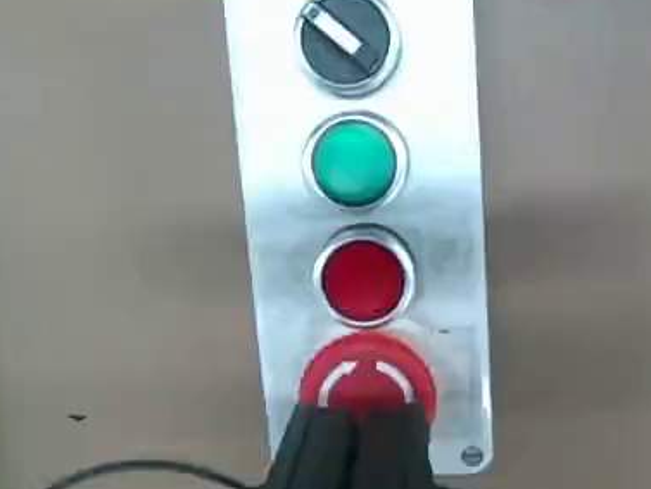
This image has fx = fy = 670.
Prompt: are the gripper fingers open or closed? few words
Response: closed or nearly closed

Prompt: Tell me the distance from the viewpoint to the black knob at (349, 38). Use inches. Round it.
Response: approximately 7 inches

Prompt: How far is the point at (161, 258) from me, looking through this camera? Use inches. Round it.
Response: approximately 11 inches

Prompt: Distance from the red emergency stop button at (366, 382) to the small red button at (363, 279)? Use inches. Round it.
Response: approximately 1 inch

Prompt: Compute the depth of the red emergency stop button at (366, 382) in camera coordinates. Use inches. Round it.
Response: approximately 7 inches

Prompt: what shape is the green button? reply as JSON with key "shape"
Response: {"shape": "round"}

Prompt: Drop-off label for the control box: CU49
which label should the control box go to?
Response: The control box should go to CU49.

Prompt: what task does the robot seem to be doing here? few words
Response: pressing a control panel button

